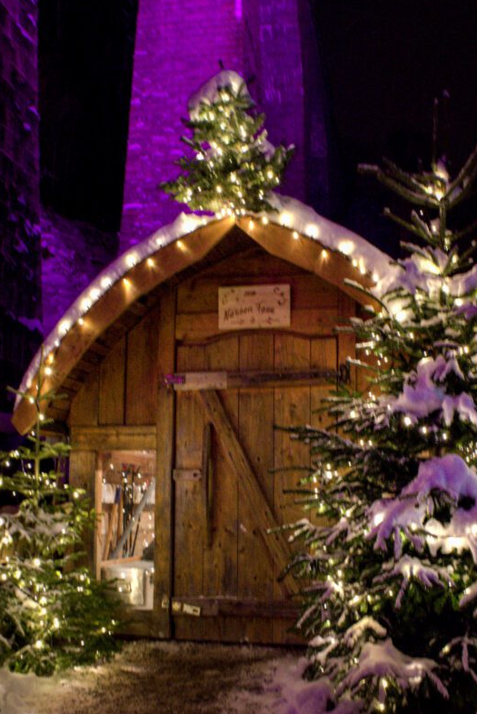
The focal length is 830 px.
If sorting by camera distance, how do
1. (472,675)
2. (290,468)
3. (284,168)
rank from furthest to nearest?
(284,168)
(290,468)
(472,675)

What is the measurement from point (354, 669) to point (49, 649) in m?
2.90

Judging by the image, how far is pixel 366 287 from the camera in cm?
703

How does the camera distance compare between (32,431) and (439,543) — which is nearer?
(439,543)

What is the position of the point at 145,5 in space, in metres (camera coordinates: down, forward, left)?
(-6.20, 14.61, 1.64)

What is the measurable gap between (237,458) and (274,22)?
40.8ft

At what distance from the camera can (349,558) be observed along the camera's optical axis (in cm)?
539

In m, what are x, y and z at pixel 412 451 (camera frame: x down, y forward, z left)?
(0.60, 5.33, -1.11)

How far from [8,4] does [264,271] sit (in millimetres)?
6972

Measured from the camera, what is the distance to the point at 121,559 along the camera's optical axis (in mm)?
10940

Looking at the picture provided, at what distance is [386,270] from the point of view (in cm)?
670

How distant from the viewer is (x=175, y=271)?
7769 millimetres

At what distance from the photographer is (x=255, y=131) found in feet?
24.2

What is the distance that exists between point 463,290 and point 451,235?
0.44 meters

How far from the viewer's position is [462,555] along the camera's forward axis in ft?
16.4

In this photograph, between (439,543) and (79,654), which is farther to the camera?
(79,654)

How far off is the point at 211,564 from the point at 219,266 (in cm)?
294

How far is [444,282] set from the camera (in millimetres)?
5579

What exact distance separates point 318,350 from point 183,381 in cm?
139

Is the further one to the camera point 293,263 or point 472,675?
point 293,263

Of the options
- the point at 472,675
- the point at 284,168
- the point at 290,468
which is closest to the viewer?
the point at 472,675

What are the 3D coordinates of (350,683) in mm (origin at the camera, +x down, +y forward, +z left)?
(1846, 4696, -631)

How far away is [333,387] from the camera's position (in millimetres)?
7926
